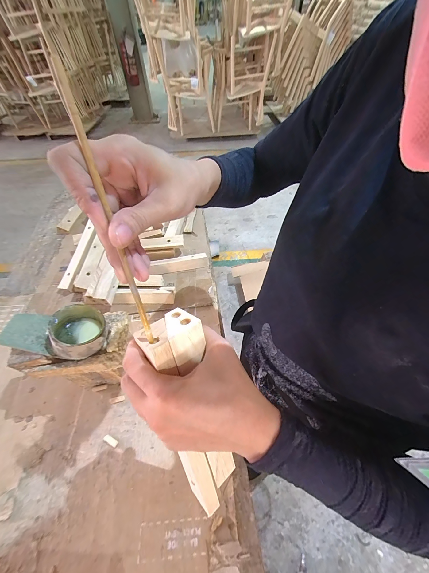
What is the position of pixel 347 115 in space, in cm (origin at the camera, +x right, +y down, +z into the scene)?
(12.0, -15.4, 20.3)

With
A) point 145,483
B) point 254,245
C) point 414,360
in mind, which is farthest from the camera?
point 254,245

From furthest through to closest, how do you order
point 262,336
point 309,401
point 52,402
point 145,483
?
1. point 52,402
2. point 145,483
3. point 262,336
4. point 309,401

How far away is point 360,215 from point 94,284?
58.9 centimetres

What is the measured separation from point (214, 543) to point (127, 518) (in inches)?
5.87

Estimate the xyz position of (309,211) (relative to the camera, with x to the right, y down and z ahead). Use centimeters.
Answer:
(9.4, -7.3, 22.1)

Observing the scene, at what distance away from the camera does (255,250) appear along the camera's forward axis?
1829mm

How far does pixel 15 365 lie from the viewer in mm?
363

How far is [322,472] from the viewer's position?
183 mm

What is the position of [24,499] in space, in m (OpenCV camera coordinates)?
(-0.334, 0.374, 0.395)

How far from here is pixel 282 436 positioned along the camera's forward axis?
0.179 m

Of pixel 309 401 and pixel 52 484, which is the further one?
pixel 52 484

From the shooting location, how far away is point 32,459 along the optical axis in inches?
16.87

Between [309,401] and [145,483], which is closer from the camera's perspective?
[309,401]

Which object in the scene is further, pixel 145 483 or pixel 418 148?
pixel 145 483

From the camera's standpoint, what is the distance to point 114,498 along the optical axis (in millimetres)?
394

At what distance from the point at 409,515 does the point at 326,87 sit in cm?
39.6

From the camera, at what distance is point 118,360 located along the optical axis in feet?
1.346

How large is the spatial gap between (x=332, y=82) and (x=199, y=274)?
0.526 m

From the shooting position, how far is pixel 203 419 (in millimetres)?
175

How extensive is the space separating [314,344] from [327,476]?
10.6cm

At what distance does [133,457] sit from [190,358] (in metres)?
0.361

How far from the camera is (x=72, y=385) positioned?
506 mm
